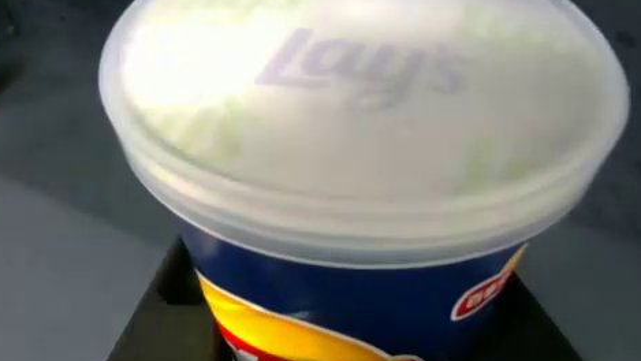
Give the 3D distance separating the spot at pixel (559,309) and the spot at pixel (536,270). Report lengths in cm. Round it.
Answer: 3
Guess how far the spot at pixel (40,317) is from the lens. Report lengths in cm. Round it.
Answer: 26
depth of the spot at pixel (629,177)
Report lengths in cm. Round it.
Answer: 31
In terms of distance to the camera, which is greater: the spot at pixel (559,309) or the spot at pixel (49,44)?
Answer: spot at pixel (49,44)
